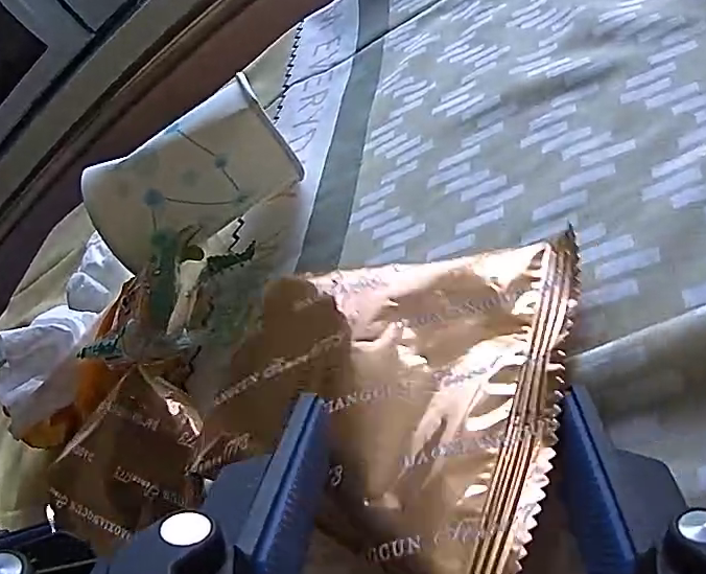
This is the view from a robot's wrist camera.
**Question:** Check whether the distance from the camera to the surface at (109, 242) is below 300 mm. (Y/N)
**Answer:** Y

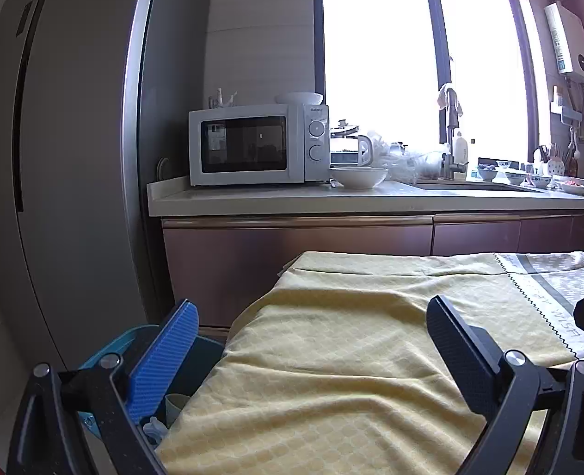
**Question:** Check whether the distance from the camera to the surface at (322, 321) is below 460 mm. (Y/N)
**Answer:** Y

